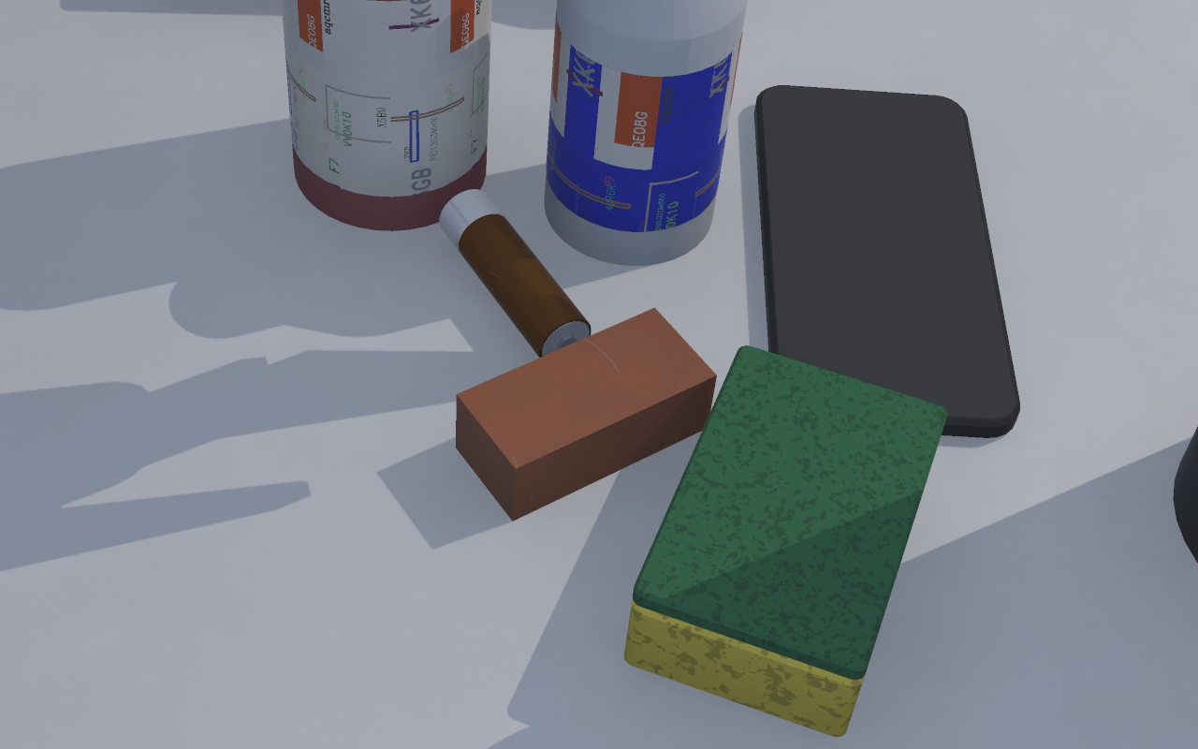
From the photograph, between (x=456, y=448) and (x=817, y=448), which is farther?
(x=456, y=448)

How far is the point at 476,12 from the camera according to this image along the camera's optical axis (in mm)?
541

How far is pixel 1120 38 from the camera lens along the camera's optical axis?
2.242 feet

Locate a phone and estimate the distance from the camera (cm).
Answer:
[883,249], 58.4 cm

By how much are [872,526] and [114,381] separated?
0.227m

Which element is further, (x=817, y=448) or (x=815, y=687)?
(x=817, y=448)

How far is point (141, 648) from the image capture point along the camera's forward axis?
47.3cm

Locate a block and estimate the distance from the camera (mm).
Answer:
(583, 412), 508 mm

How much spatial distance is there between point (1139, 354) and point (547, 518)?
7.91 inches

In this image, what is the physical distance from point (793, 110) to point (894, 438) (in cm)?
17.2

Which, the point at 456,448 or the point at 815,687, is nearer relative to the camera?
the point at 815,687

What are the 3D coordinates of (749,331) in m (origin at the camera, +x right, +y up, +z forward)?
(0.047, 0.013, 0.566)

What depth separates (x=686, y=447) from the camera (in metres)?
0.533

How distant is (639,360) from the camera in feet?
1.714

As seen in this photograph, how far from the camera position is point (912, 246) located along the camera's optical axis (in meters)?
0.586

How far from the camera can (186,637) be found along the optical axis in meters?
0.477

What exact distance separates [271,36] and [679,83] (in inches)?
7.41

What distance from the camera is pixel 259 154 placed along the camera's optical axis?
0.606 m

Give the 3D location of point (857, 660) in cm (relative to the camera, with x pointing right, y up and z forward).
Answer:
(6.4, -7.1, 44.6)
